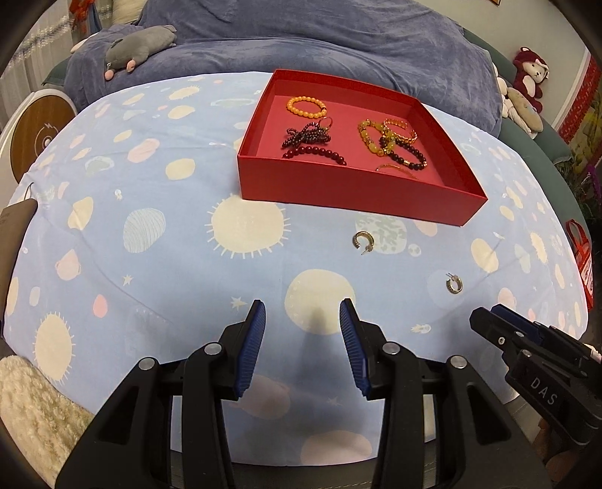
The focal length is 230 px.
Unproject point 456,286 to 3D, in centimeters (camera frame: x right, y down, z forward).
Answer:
(14.5, 3.9, 17.8)

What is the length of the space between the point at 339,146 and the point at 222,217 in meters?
0.165

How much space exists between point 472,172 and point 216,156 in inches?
11.20

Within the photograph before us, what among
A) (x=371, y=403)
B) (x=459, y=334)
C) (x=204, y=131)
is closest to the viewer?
(x=371, y=403)

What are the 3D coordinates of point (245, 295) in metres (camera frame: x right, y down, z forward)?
(-0.039, 0.035, 0.155)

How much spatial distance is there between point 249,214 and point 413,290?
15.1 centimetres

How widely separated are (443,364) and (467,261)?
0.175m

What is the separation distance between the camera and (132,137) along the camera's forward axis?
9.41 inches

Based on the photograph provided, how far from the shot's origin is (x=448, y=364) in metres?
0.063

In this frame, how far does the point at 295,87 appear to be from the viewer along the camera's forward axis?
30.6 centimetres

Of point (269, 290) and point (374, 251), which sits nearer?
point (269, 290)

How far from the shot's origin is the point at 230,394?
0.064 m

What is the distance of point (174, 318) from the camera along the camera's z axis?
138mm

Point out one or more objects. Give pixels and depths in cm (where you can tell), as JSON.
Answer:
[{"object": "cloth", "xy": [169, 245], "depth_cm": 16.6}, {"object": "grey plush toy", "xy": [139, 49]}, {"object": "red box", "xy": [339, 188], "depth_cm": 18.3}]

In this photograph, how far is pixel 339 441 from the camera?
0.107 meters

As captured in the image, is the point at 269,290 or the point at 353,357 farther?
the point at 269,290

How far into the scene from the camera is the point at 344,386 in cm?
12.9

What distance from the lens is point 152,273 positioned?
0.496 ft
